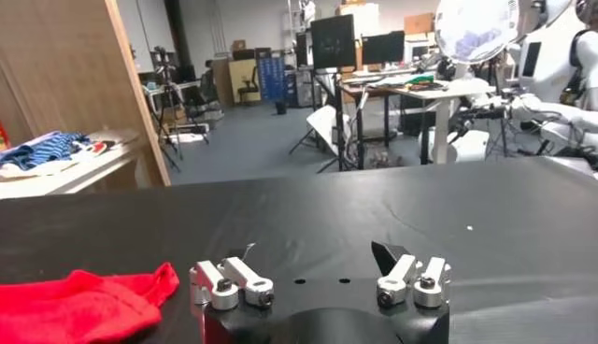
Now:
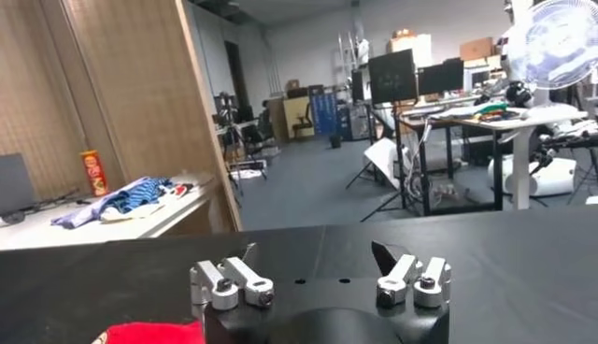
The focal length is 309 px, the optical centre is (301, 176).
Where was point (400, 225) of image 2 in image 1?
[312, 179]
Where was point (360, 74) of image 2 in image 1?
[304, 37]
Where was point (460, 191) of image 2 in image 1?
[393, 158]
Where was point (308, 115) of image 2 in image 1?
[255, 79]
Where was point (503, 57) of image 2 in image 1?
[437, 32]
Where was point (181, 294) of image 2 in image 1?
[81, 246]
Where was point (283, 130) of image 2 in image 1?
[228, 93]
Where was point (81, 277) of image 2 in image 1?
out of view
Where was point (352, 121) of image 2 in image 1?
[298, 87]
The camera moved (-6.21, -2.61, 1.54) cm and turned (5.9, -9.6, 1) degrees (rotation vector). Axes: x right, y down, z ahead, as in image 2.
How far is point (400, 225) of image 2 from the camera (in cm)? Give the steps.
Match in image 1: (312, 179)
Lens distortion: small
Corrected for the turn = (312, 179) rotated by (-5.9, 9.6, -1) degrees = (365, 211)
Shift in x = 365 - 400 = -35 px
Pixels from centre = 365 - 301 = 64 px
Depth = (focal length * move right - pixels from centre * move ahead) / shift = (309 * (-6.21) - 64 * 1.54) / (-35) = (-1918.89 - 98.56) / (-35) = -2017.45 / (-35) = 57.6 cm
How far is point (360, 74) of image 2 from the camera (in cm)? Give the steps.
Match in image 1: (304, 37)
Lens distortion: small
Corrected for the turn = (304, 37) rotated by (-5.9, 9.6, -1) degrees = (353, 72)
Shift in x = 353 - 360 = -7 px, too small to triangulate
Depth by eye: about 292.9 cm
